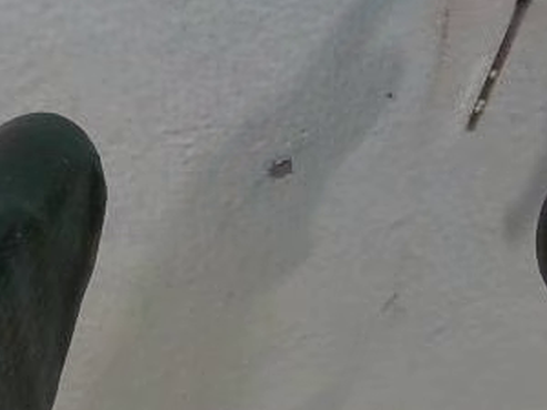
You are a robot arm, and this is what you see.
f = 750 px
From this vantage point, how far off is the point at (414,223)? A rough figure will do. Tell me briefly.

It's about 11 in away.

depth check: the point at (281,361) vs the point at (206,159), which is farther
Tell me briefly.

The point at (281,361) is the more distant one.

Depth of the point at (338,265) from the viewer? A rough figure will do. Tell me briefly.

Looks like 11 in.

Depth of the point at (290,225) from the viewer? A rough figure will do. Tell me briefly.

Maybe 10 in.

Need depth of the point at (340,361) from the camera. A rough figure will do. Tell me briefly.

Around 12 in.

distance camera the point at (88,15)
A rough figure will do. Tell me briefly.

8 in, roughly.

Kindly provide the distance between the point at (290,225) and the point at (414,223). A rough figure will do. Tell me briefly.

Just about 2 in.

